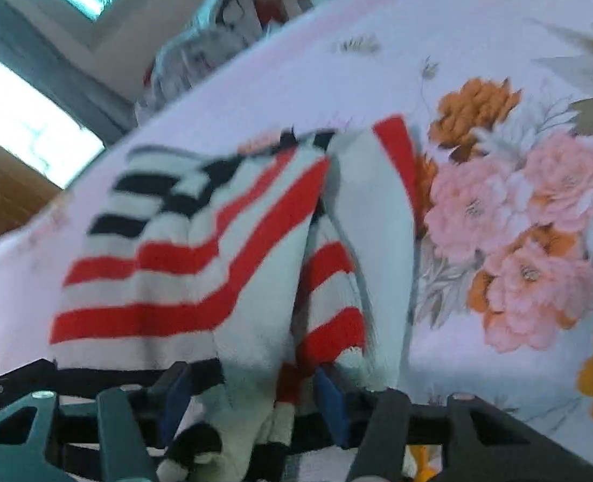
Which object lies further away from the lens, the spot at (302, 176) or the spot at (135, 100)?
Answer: spot at (135, 100)
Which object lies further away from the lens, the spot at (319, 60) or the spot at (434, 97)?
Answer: spot at (319, 60)
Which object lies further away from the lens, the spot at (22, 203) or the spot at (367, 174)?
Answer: spot at (22, 203)
